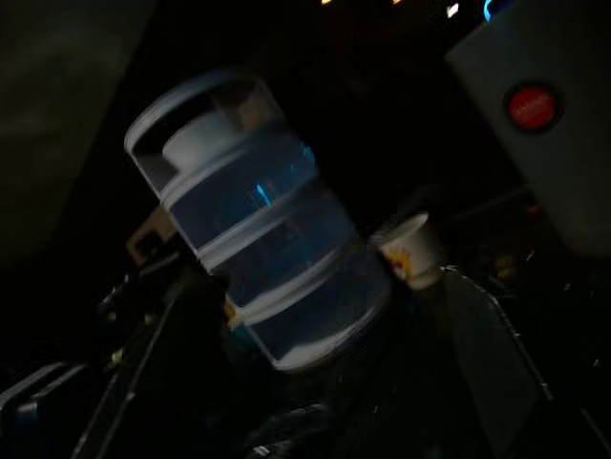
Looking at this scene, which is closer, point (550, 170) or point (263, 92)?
point (550, 170)

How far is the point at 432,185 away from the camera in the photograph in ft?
1.851

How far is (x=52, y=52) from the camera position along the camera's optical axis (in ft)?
2.119

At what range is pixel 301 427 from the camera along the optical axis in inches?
15.90

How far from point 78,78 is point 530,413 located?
0.872m

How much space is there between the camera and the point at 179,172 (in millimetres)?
576

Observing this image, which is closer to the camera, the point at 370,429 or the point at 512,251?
the point at 370,429

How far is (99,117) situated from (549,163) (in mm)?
884

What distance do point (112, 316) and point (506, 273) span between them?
2.006ft

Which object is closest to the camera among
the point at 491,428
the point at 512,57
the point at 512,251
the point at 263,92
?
the point at 491,428

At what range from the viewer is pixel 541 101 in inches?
12.67

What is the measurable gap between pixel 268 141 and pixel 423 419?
406mm

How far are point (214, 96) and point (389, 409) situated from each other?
1.439 ft

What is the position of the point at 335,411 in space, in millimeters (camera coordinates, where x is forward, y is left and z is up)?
(394, -32, -197)

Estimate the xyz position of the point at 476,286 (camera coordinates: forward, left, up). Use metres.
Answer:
(0.087, -0.039, -0.015)

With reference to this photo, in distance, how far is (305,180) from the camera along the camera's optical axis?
1.815 ft

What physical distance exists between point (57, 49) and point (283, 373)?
64.9 centimetres

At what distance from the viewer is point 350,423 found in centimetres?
36.0

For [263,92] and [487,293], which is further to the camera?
[263,92]

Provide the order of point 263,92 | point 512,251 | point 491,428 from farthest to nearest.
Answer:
1. point 263,92
2. point 512,251
3. point 491,428

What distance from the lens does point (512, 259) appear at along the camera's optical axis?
1.500ft

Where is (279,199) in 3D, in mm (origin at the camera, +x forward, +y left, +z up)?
(530, 35, 30)

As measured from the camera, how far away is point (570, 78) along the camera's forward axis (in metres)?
0.306
